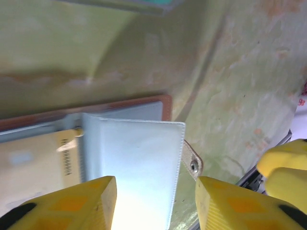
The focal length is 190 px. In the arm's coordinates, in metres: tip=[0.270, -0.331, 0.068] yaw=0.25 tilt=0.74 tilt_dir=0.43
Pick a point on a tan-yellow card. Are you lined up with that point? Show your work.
Tan-yellow card: pixel (33, 163)
Where the gripper would land if lowered vertically: (123, 148)
Gap right in the picture ≈ -0.046 m
Gap up in the picture ≈ 0.002 m
Picture right, in the arm's axes = (cos(yaw), sin(yaw)) = (cos(0.25), sin(0.25)) = (0.969, 0.247)
Picture up, in the arm's axes = (-sin(yaw), cos(yaw)) = (-0.247, 0.969)
Move = gap right * picture right + gap up * picture up = -0.046 * (0.969, 0.247) + 0.002 * (-0.247, 0.969) = (-0.045, -0.009) m
New position = tip + move = (0.270, -0.331) + (-0.045, -0.009) = (0.225, -0.340) m
Distance to move = sqrt((-0.045)^2 + (-0.009)^2) = 0.046 m
Lined up (within 0.02 m)? 0.046 >= 0.02, so no
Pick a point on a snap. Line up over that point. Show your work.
Snap: pixel (192, 165)
Where the gripper would land if lowered vertically: (123, 148)
Gap right in the picture ≈ 0.058 m
Gap up in the picture ≈ -0.034 m
Picture right, in the arm's axes = (cos(yaw), sin(yaw)) = (cos(0.25), sin(0.25)) = (0.969, 0.247)
Picture up, in the arm's axes = (-sin(yaw), cos(yaw)) = (-0.247, 0.969)
Move = gap right * picture right + gap up * picture up = 0.058 * (0.969, 0.247) + (-0.034) * (-0.247, 0.969) = (0.065, -0.019) m
New position = tip + move = (0.270, -0.331) + (0.065, -0.019) = (0.335, -0.350) m
Distance to move = sqrt(0.065^2 + (-0.019)^2) = 0.068 m
Lined up before the move (within 0.02 m)? 0.068 >= 0.02, so no
